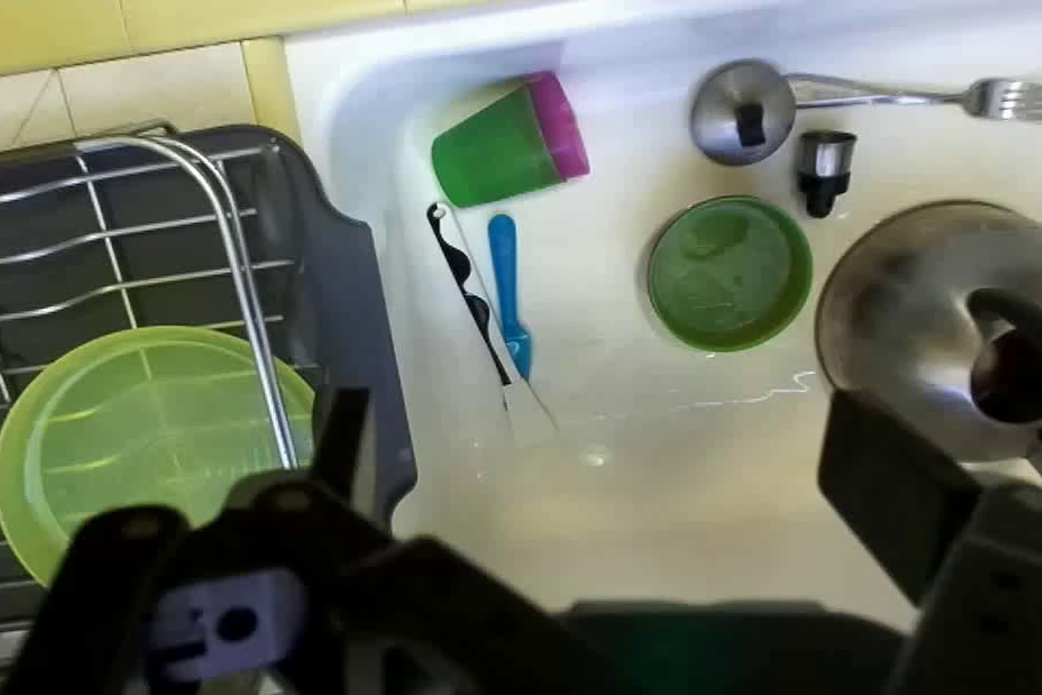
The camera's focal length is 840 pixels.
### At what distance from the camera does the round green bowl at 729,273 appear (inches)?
About 26.5 in from the camera.

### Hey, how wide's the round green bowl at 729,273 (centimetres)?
My estimate is 12.8 cm.

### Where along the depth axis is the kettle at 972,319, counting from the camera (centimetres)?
The kettle at 972,319 sits about 58.0 cm away.

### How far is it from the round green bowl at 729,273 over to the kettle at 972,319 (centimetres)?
Roughly 16.9 cm.

